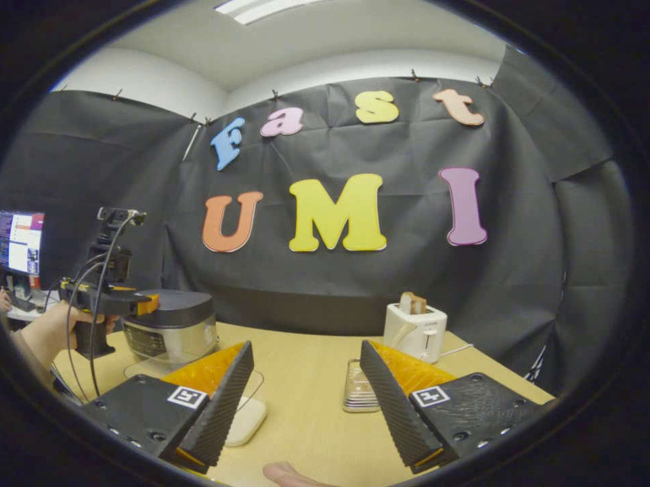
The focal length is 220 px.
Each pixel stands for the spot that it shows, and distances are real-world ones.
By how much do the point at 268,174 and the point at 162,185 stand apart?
0.685 metres

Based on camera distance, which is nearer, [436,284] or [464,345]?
[464,345]

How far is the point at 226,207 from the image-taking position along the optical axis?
0.993m

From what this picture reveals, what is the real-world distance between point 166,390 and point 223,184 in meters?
1.161

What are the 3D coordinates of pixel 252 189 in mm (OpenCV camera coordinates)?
(-325, -293, 971)

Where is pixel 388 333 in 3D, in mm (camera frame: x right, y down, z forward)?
(203, 308, 619)

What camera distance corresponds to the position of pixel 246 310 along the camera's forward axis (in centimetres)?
84.7

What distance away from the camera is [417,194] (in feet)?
2.425

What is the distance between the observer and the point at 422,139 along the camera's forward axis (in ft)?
2.492

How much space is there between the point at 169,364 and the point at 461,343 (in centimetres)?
81.5

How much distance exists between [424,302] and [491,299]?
1.055 feet

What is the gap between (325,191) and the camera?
0.849 meters

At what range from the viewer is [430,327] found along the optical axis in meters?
0.446

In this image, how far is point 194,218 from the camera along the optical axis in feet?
3.361

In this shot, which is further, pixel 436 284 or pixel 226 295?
pixel 226 295

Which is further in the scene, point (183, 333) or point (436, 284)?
point (436, 284)

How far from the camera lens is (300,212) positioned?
2.829 feet

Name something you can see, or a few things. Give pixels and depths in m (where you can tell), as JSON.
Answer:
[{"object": "white toaster", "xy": [414, 328], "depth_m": 0.436}, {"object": "metal chopstick holder", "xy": [360, 396], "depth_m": 0.293}, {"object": "monitor", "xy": [18, 240]}, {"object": "wooden table", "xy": [306, 379], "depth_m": 0.419}]
